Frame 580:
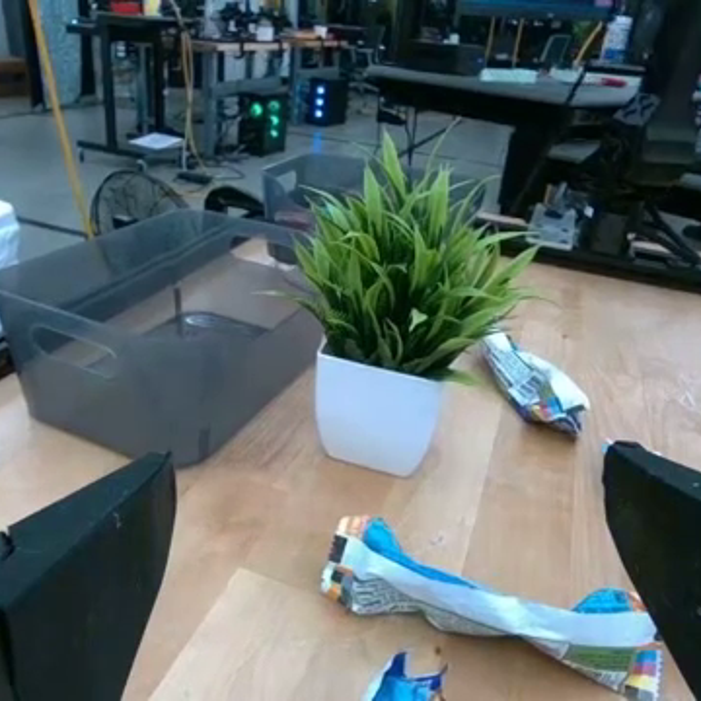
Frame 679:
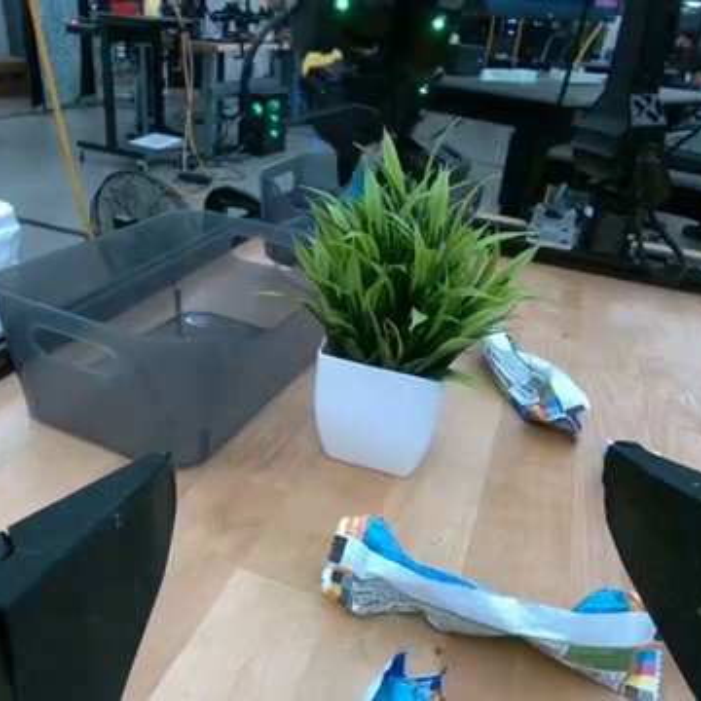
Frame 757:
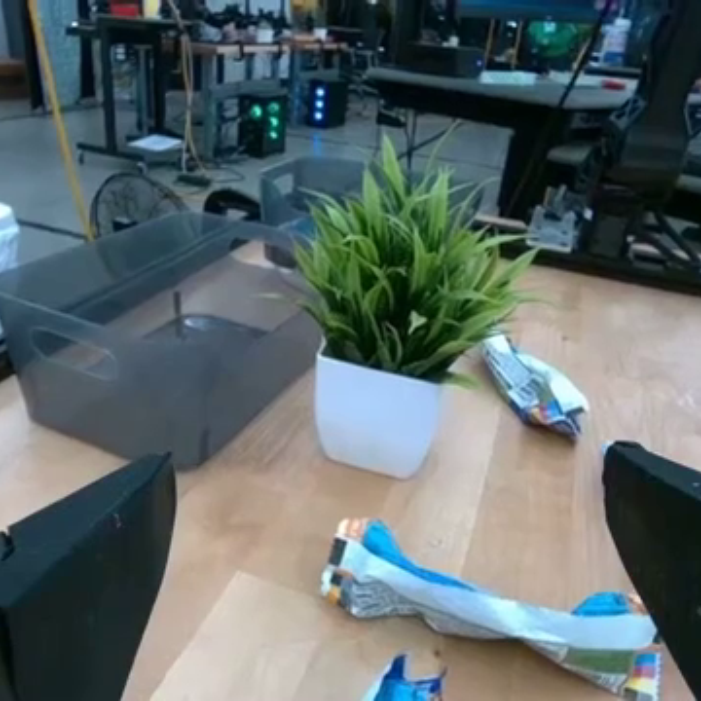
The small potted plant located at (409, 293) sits 7.5 inches from the gripper's fingertips.
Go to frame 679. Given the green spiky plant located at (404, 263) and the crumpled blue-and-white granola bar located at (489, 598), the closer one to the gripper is the crumpled blue-and-white granola bar.
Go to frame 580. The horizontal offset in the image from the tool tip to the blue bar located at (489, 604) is 2.0 inches right.
